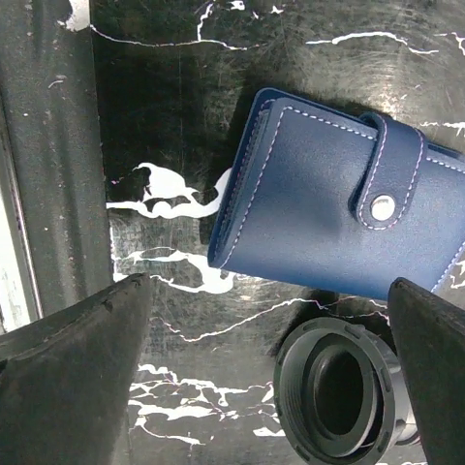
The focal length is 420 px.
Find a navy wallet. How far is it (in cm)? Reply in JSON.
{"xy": [326, 194], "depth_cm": 15.6}
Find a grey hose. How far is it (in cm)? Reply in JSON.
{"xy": [341, 392], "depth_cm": 20.0}
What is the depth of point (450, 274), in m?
0.224
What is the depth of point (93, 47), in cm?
13.8
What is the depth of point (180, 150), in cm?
16.0
